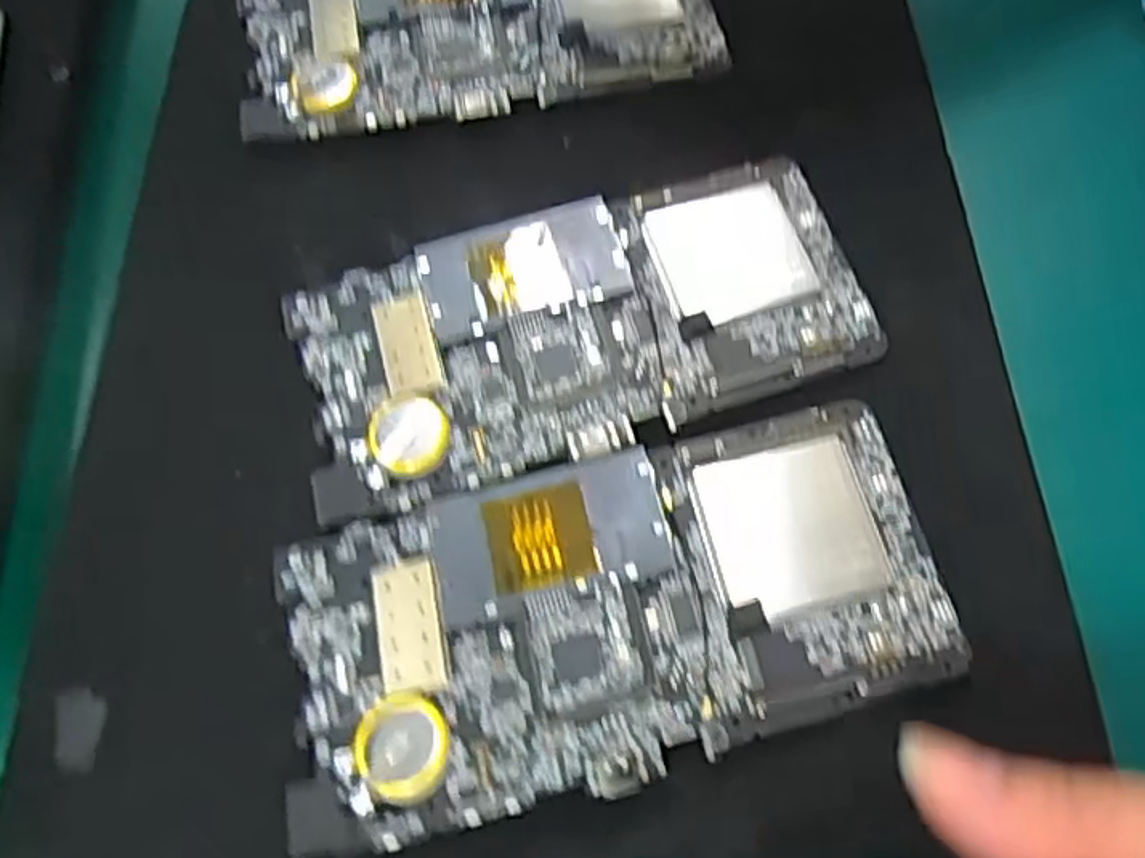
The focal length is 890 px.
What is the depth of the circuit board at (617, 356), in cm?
25.0
